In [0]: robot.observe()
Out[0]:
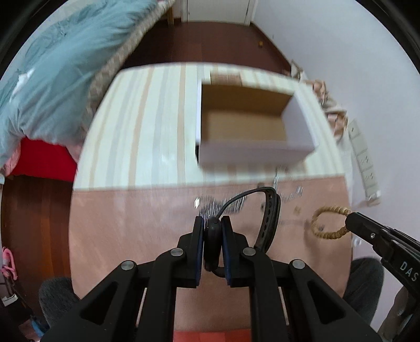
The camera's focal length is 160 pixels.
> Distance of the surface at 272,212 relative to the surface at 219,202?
That's roughly 13 centimetres.
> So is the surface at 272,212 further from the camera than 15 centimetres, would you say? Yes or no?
no
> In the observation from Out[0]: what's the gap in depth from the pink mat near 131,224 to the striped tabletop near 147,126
About 5 centimetres.
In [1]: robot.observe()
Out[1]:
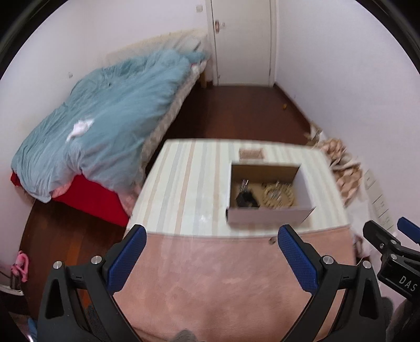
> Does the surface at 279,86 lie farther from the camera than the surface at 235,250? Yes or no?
yes
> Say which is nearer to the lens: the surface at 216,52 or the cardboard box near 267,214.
That would be the cardboard box near 267,214.
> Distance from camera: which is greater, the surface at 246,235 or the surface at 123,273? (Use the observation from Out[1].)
The surface at 246,235 lies farther out.
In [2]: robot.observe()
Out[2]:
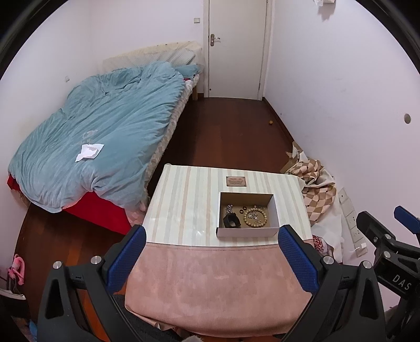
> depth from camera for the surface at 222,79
The surface at 222,79 sits about 208 centimetres away.
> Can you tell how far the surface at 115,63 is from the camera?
166 centimetres.
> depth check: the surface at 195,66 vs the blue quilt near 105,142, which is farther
The surface at 195,66 is further.
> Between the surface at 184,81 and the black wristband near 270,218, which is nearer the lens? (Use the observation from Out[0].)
The black wristband near 270,218 sits closer.
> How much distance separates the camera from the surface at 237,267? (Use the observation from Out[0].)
7 centimetres, roughly.
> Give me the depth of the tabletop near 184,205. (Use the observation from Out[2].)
53 centimetres or so.
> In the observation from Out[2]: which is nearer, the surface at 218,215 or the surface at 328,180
The closer one is the surface at 218,215.
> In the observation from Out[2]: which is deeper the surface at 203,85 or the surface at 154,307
That would be the surface at 203,85.
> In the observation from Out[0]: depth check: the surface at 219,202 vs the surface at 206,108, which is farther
The more distant is the surface at 206,108.
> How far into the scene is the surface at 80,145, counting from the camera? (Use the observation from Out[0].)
Estimated at 31 centimetres.
